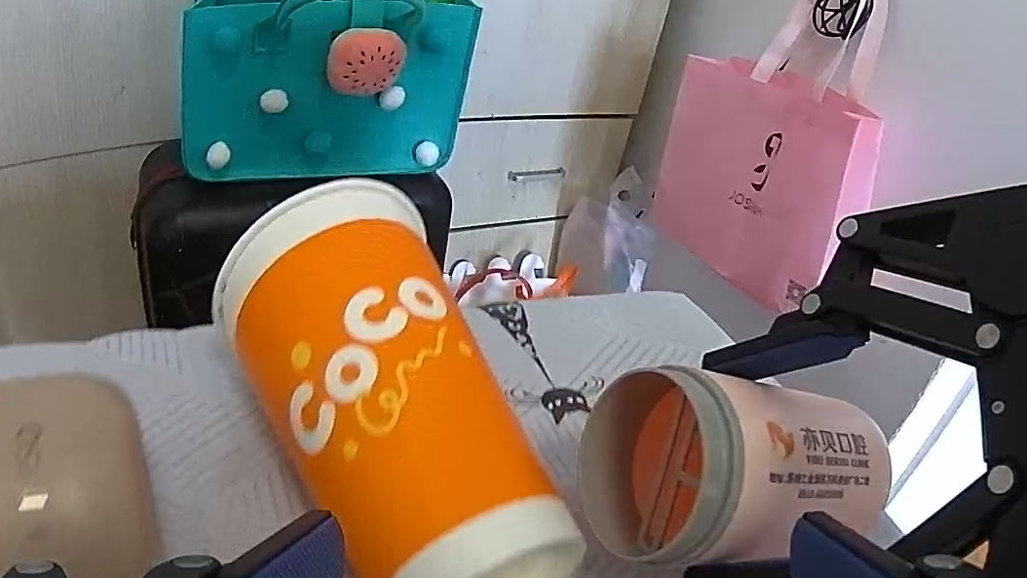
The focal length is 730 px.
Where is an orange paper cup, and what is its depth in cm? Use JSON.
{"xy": [387, 410], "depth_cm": 19.0}
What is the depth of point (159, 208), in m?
0.653
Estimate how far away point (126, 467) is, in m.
0.154
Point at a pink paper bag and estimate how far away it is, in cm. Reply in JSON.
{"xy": [767, 186], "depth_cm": 85.1}
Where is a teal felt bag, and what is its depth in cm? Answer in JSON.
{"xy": [328, 69], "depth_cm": 60.8}
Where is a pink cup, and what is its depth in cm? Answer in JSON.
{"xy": [747, 474], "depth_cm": 19.3}
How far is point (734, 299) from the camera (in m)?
1.014
